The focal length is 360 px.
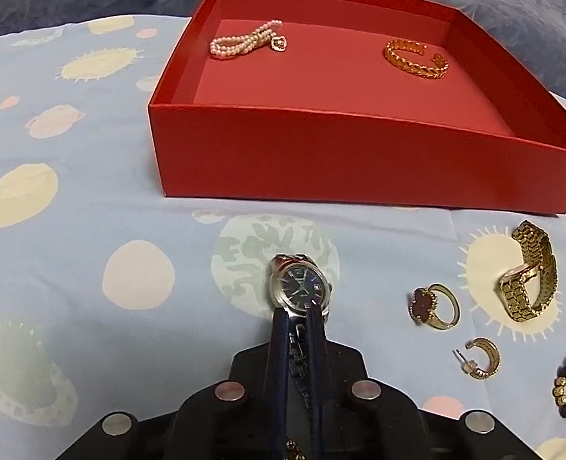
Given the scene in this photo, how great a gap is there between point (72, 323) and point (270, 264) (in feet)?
0.27

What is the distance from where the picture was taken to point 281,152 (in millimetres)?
144

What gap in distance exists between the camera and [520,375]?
0.404ft

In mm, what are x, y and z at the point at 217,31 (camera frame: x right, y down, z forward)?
(-59, -174, 285)

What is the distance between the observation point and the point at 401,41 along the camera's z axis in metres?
0.30

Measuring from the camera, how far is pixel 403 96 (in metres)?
0.25

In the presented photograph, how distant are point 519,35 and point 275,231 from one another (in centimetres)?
87.9

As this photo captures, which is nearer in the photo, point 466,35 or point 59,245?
point 59,245

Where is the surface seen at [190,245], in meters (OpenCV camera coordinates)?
(-0.038, 0.006, 0.147)

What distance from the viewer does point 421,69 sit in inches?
10.54

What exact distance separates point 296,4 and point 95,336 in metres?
0.32

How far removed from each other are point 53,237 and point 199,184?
2.84 inches

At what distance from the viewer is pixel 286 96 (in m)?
0.23

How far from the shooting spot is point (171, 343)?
12.1 centimetres

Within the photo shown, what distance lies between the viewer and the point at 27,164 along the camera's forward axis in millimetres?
166

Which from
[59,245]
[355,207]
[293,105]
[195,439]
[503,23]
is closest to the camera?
[195,439]

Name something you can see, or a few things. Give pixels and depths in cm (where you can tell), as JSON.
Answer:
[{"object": "red-stone ring", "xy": [432, 305]}, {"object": "silver watch", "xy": [298, 287], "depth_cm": 12.9}]

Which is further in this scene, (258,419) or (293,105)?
(293,105)
